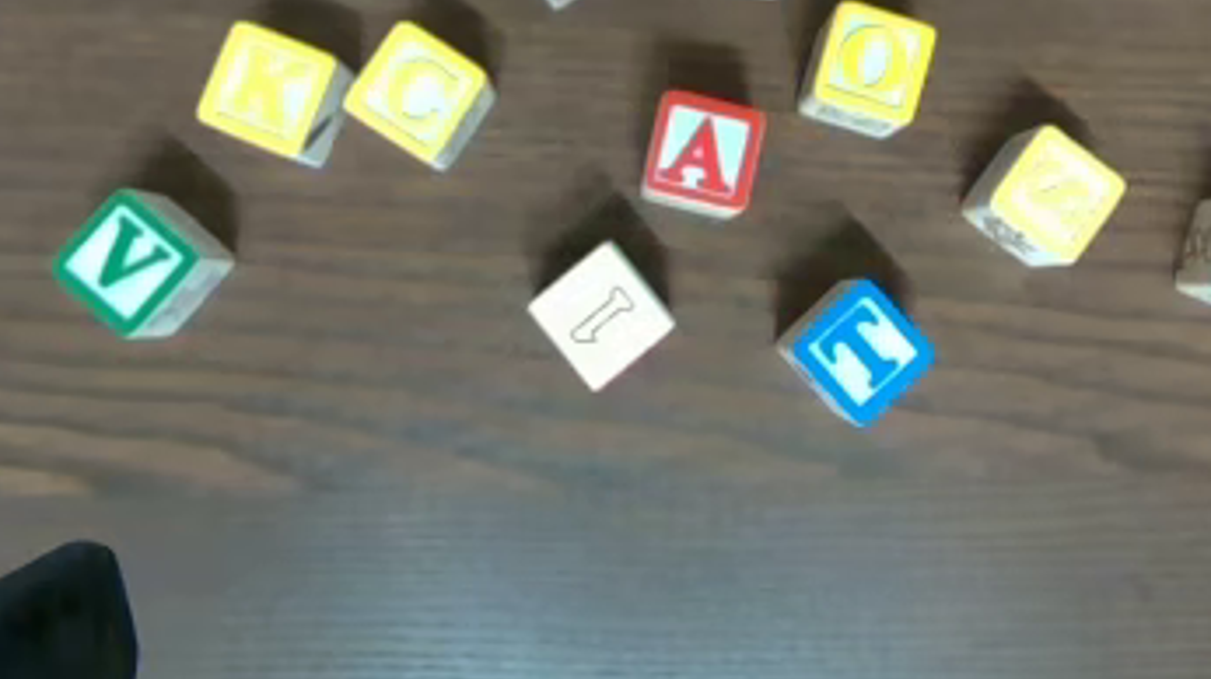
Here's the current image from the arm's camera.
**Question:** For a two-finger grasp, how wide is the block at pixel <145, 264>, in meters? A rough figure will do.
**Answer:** Somewhere near 0.04 meters.

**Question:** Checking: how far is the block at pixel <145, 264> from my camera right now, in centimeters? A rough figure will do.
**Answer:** Its depth is about 30 centimeters.

